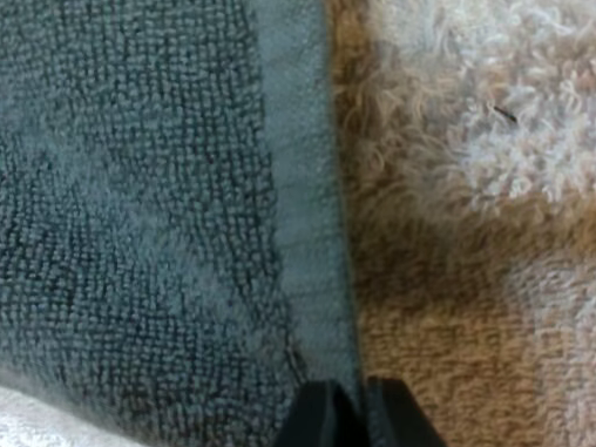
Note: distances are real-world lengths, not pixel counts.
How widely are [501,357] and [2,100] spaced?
111 millimetres

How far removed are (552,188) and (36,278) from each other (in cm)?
10.4

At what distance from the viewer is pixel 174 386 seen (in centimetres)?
14.2

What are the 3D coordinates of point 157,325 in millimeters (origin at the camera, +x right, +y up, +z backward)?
(-28, -20, -143)

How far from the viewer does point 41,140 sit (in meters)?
0.146

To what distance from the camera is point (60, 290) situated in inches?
5.86

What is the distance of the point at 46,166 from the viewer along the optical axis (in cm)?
14.7

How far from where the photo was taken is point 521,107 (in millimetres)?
129

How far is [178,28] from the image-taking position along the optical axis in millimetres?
132

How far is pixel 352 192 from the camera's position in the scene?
0.461 feet

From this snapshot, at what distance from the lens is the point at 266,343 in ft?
0.438

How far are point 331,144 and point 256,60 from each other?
2.1 centimetres

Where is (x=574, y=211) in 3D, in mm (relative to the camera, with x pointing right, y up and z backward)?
(50, 2, -130)

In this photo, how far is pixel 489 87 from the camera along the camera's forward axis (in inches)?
5.08

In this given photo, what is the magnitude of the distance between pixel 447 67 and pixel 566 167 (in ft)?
0.092

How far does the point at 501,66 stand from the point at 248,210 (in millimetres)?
52

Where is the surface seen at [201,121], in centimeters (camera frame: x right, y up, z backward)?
(-1.8, 1.9, -13.4)

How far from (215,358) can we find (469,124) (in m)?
0.066
